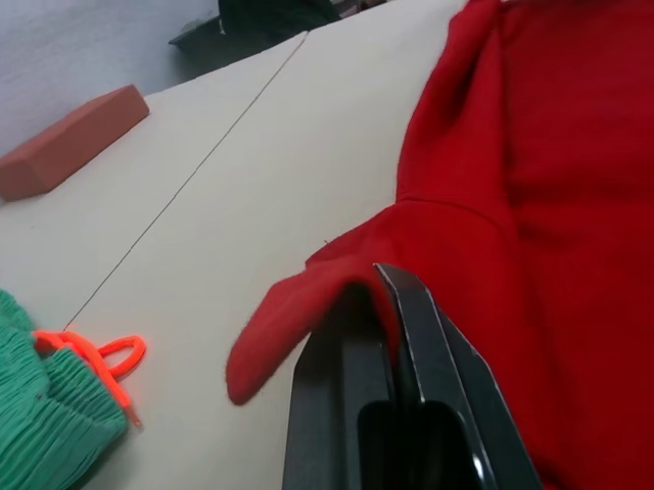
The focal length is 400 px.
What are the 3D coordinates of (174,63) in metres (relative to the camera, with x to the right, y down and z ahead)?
(-0.325, -0.391, 0.857)

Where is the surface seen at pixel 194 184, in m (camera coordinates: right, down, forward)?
(-0.113, -0.053, 0.345)

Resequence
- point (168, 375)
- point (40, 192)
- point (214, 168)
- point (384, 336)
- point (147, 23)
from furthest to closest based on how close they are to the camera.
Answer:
point (147, 23), point (40, 192), point (214, 168), point (168, 375), point (384, 336)

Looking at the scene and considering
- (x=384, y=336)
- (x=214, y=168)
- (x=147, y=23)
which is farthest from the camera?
(x=147, y=23)

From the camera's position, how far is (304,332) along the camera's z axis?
0.225 feet

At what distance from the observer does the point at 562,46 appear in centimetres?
23.3

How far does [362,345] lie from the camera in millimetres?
63

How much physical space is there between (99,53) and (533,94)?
0.776 m

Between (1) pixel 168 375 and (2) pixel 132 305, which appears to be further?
(2) pixel 132 305

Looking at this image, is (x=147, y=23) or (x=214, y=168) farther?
(x=147, y=23)

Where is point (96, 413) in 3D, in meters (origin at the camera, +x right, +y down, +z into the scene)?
(-0.085, 0.062, 0.148)

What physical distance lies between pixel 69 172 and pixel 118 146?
100mm

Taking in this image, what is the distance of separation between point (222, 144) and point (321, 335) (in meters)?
0.369

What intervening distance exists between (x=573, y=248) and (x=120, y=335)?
0.696 ft

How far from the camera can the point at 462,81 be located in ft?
0.758

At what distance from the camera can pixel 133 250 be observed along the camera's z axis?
0.288 m

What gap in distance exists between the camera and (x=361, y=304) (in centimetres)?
7.1

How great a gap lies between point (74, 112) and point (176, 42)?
34.2cm

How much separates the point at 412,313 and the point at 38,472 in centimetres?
13.1

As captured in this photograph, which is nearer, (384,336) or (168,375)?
(384,336)

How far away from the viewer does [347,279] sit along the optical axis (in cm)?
7.2

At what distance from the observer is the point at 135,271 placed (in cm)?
26.4

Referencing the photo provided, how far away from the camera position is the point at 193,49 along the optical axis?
2.931ft
